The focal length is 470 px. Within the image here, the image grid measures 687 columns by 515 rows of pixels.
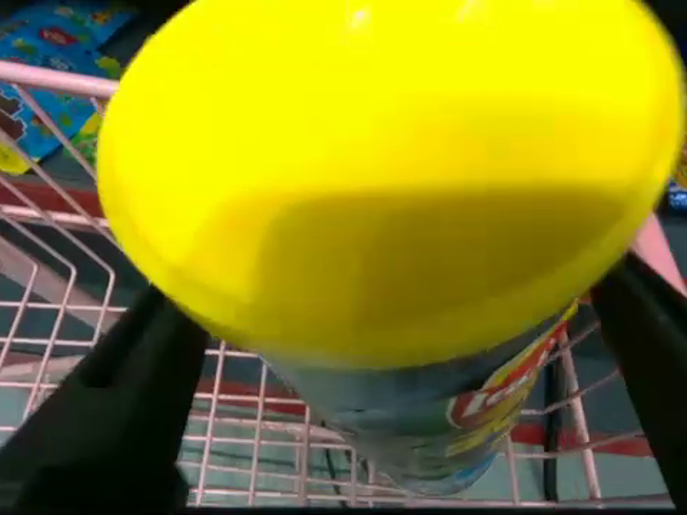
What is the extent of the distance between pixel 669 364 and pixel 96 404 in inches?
3.93

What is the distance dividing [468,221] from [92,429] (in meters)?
0.063

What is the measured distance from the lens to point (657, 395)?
8.5 cm

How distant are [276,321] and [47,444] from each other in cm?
4.5

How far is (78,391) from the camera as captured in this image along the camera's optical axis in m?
0.078

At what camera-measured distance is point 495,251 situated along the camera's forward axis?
48mm

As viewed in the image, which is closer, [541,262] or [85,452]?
[541,262]

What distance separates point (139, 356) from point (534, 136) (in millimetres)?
74

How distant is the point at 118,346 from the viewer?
0.087 metres

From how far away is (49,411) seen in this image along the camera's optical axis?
0.247 feet

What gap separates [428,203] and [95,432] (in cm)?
6.0

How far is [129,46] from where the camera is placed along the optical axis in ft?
1.660

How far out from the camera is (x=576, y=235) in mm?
47

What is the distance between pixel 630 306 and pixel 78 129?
444 mm

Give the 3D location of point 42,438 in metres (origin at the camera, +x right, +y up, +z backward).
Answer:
(-0.044, -0.027, -0.070)

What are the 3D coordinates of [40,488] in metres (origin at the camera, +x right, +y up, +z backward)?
(-0.041, -0.031, -0.064)

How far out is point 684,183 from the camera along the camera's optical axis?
0.387m

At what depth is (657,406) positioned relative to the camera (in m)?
0.085

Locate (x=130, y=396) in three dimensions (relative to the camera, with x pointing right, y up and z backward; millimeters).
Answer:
(-35, -23, -77)
